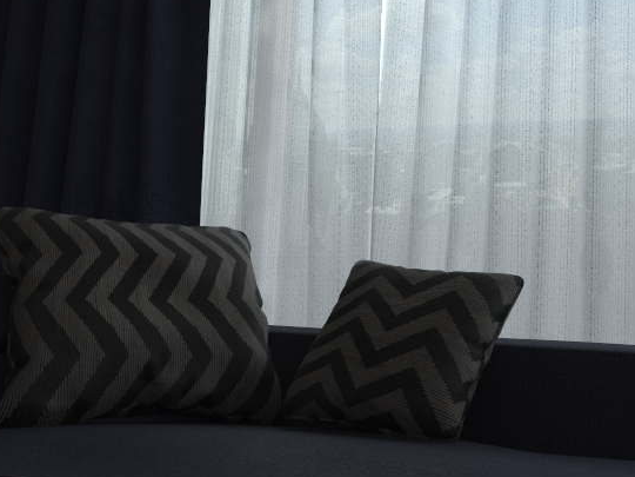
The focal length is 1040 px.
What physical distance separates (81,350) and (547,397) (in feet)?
2.94

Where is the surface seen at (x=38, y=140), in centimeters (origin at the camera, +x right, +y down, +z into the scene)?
(-94, -33, 360)

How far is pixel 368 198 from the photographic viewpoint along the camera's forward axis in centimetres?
302

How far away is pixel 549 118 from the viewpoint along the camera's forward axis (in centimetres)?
272

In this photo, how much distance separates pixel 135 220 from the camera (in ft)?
11.4

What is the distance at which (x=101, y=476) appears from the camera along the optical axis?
5.06ft

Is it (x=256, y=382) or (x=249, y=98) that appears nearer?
(x=256, y=382)

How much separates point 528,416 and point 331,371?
1.29 ft

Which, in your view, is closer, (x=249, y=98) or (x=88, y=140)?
(x=249, y=98)

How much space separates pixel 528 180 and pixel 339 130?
64 cm

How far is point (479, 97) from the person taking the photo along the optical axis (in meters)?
2.88

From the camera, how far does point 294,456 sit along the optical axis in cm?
160

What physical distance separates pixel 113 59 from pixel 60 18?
0.89 ft

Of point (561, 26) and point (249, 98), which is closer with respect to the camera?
point (561, 26)

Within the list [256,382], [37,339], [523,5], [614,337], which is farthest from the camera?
[523,5]

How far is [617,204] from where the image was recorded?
263 centimetres

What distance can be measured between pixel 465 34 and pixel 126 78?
1.21 metres

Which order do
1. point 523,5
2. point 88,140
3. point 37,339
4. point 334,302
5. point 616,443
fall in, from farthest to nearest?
1. point 88,140
2. point 334,302
3. point 523,5
4. point 37,339
5. point 616,443

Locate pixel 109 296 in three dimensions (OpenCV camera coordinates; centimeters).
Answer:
(-41, 11, 215)

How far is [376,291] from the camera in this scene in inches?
84.6

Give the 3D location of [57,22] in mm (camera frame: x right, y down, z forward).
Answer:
(-891, -741, 3620)

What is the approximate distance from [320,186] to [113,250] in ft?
3.25

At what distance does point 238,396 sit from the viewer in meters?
2.20
